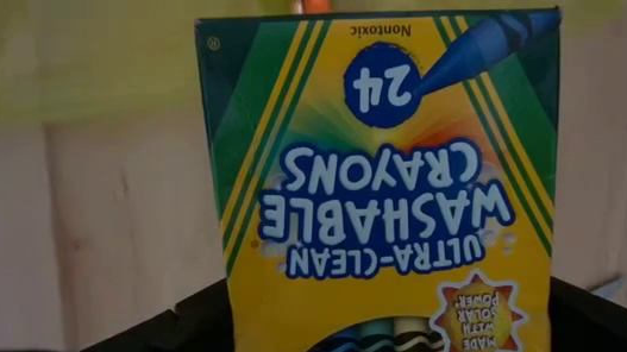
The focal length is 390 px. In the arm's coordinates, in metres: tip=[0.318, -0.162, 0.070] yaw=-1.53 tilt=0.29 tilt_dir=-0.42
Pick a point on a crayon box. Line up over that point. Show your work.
Crayon box: pixel (380, 226)
Where the gripper would land: (394, 284)
Error right in the image ≈ -0.008 m
Error up in the image ≈ 0.018 m
Image right, in the arm's axes = (cos(yaw), sin(yaw)) = (cos(-1.53), sin(-1.53)) = (0.041, -0.999)
Image up, in the arm's axes = (-sin(yaw), cos(yaw)) = (0.999, 0.041)
Move = error right × image right + error up × image up = -0.008 × (0.041, -0.999) + 0.018 × (0.999, 0.041) = (0.018, 0.009) m
Target = tip + move = (0.318, -0.162) + (0.018, 0.009) = (0.336, -0.153) m
Length of the move = √(0.018² + 0.009²) = 0.02012 m
Lined up to begin with (within 0.02 m)? 0.02012 ≥ 0.02, so no
